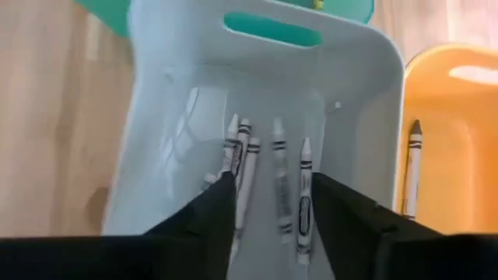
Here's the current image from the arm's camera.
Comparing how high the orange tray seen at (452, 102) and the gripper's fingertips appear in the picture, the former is higher.
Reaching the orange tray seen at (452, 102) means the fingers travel 14 centimetres right, 1 centimetre up and 10 centimetres forward.
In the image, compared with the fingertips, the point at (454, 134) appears higher.
